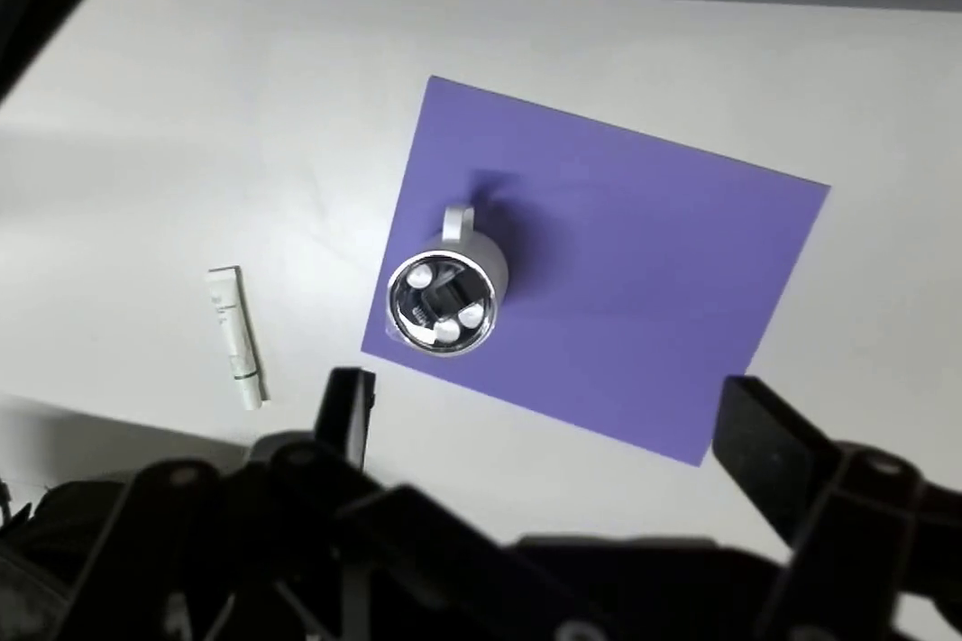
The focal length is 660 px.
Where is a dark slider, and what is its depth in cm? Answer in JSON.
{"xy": [454, 294], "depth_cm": 50.3}
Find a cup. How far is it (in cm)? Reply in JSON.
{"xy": [490, 260], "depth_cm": 52.1}
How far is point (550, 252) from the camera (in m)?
0.572
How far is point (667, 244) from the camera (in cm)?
54.8
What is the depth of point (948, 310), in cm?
51.8
